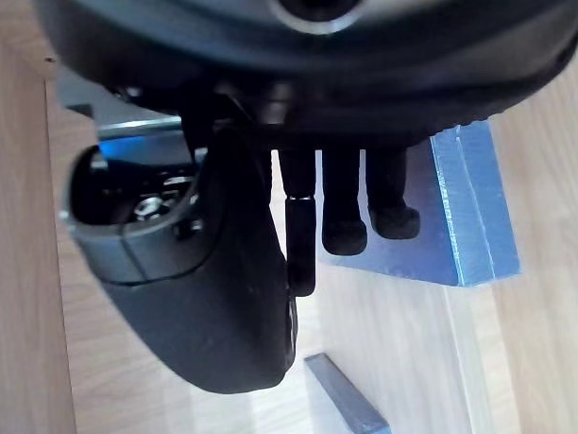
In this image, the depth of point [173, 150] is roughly 0.052m.
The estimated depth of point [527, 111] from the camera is 0.434m.
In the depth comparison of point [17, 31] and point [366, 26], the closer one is point [366, 26].
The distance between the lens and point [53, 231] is 0.373m.
